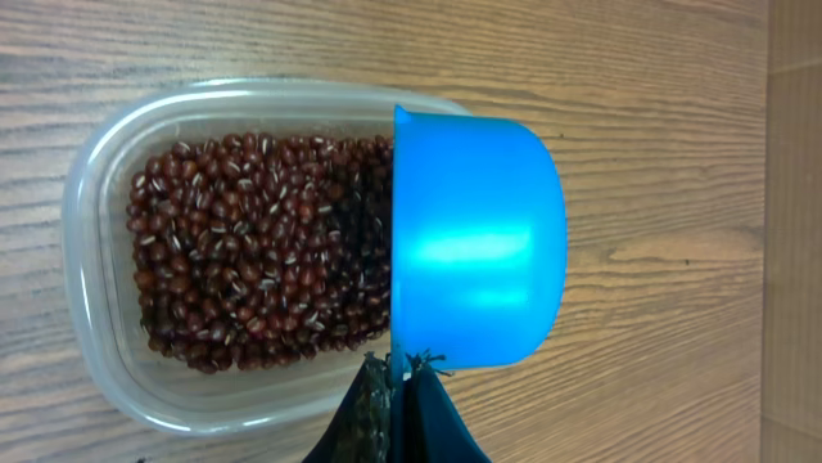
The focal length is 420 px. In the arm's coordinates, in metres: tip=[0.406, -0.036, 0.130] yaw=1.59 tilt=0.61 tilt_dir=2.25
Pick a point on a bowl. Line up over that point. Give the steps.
Bowl: at (186, 403)
Where the gripper would land: (309, 305)
Offset right in the image ≈ -0.044 m
Offset up in the image ≈ -0.024 m
Image right, in the arm's axes = (cos(yaw), sin(yaw)) = (cos(1.59), sin(1.59)) = (-0.019, 1.000)
Image up, in the arm's axes = (-sin(yaw), cos(yaw)) = (-1.000, -0.019)
Move = offset right × image right + offset up × image up = -0.044 × (-0.019, 1.000) + (-0.024) × (-1.000, -0.019) = (0.025, -0.044) m
Target = tip + move = (0.406, -0.036) + (0.025, -0.044) = (0.431, -0.080) m
Length of the move = √(0.025² + (-0.044)²) = 0.051 m
Lined up before moving (within 0.02 m)? 0.051 ≥ 0.02, so no
